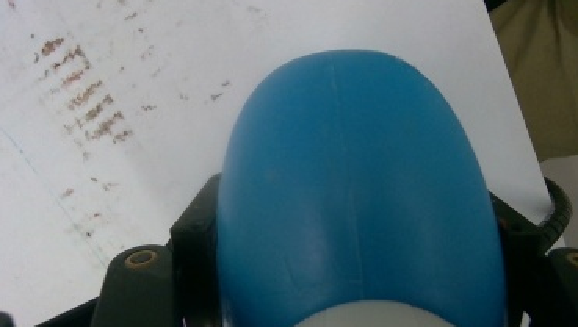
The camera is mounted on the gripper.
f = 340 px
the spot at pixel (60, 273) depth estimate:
10.1 inches
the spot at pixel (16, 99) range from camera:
9.1 inches
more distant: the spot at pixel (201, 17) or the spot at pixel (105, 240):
the spot at pixel (105, 240)
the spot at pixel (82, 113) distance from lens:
9.0 inches
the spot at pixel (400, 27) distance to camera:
7.9 inches
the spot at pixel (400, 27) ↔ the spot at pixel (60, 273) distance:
11.5 inches
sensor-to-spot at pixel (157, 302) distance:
2.5 inches
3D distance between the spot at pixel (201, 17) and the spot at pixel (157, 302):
7.5 inches
